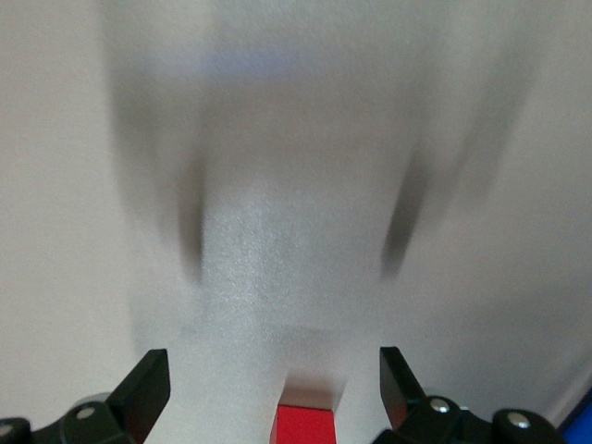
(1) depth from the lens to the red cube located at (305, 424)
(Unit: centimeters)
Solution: The camera is 20.7 centimeters from the red cube located at (305, 424).
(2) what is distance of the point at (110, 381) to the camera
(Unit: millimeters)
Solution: Depth: 207 millimeters.
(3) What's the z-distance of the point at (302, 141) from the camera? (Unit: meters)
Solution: 0.143 meters from the camera.
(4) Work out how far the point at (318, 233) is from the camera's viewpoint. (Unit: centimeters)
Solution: Looks like 16.3 centimeters.
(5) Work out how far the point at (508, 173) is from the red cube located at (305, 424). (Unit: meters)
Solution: Approximately 0.171 meters.
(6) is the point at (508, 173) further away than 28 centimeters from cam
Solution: No
